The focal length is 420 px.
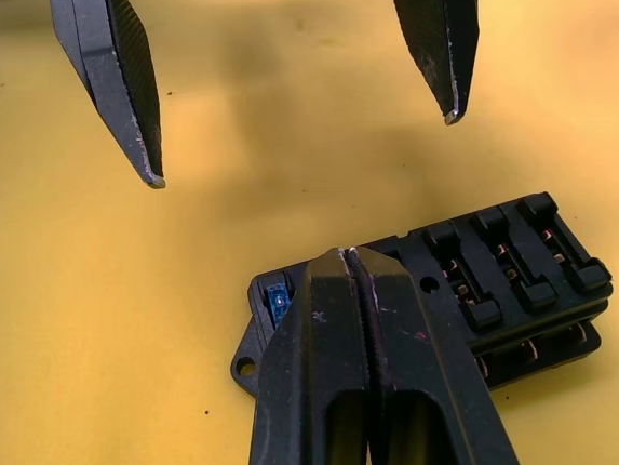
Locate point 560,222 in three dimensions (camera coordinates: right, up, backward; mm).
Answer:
(74, 3, -125)

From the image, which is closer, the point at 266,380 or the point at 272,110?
the point at 266,380

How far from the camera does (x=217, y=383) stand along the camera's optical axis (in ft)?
0.39

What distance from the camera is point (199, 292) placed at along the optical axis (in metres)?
0.13

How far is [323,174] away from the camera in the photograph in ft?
0.53

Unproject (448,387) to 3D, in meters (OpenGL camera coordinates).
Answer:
(0.019, -0.021, -0.059)

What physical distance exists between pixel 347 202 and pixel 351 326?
9.1cm

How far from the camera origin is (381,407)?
0.196ft

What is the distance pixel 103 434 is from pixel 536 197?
0.454 feet

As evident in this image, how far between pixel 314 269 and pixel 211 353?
57 mm

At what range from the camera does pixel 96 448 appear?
0.357 feet

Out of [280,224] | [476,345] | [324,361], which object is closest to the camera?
[324,361]

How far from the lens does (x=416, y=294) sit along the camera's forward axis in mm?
72

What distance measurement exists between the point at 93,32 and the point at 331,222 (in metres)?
0.09

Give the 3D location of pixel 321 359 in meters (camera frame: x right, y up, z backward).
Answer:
(0.002, -0.018, -0.061)

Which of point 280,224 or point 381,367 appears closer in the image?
point 381,367

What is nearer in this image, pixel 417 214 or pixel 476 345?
pixel 476 345

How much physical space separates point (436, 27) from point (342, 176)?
66 millimetres

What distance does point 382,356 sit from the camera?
0.06 metres

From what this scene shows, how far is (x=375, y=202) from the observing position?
15.4 cm

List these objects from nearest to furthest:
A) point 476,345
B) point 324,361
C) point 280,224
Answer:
point 324,361 < point 476,345 < point 280,224

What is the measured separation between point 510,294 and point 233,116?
0.400ft

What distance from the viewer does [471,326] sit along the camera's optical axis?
0.363 ft
